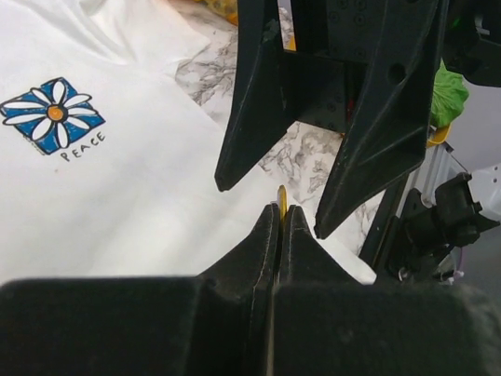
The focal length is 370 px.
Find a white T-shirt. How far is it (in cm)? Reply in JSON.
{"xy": [110, 194], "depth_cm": 37.4}
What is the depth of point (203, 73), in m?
0.531
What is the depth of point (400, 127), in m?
0.190
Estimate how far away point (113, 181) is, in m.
0.383
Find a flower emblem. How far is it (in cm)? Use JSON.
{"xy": [54, 115], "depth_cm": 38.1}
